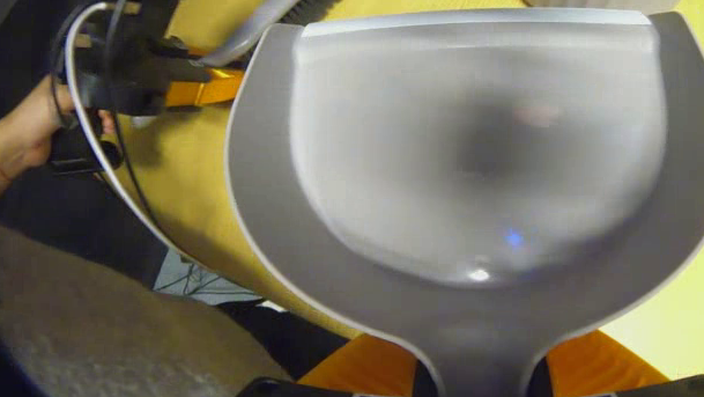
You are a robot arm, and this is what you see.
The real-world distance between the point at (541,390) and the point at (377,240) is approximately 10.0cm.
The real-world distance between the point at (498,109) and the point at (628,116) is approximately 6.0cm.
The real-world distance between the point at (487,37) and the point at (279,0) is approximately 29.0cm.
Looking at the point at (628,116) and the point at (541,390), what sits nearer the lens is the point at (541,390).
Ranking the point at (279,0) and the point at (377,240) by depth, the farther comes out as the point at (279,0).
